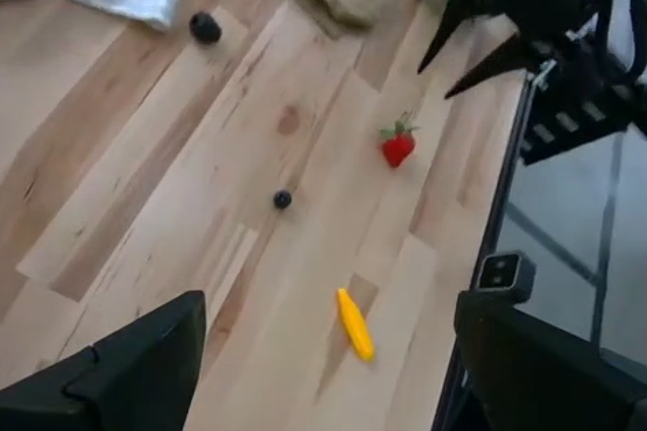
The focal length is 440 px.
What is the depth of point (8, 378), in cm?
27.4
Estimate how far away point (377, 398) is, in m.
0.405
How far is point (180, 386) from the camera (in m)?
0.088
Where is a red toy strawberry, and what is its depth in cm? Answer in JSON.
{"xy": [399, 143], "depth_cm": 44.2}
